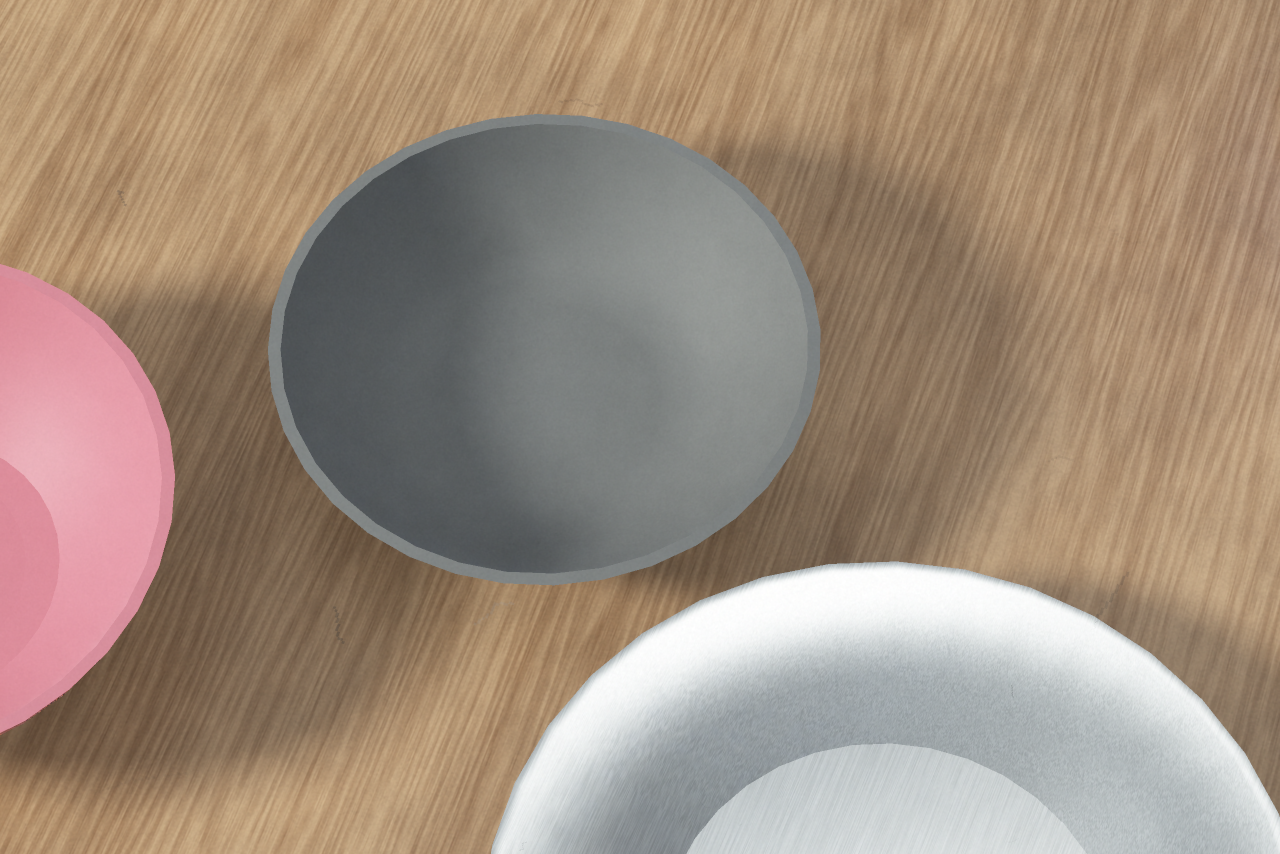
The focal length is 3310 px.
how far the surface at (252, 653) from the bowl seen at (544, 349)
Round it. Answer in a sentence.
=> The real-world distance between the surface at (252, 653) and the bowl seen at (544, 349) is approximately 11 cm.
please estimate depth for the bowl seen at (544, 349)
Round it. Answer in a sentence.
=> The bowl seen at (544, 349) has a depth from the camera of 81 cm.
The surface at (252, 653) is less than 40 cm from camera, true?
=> No.
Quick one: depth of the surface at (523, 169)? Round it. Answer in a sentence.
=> The z-distance from the camera to the surface at (523, 169) is 82 cm.
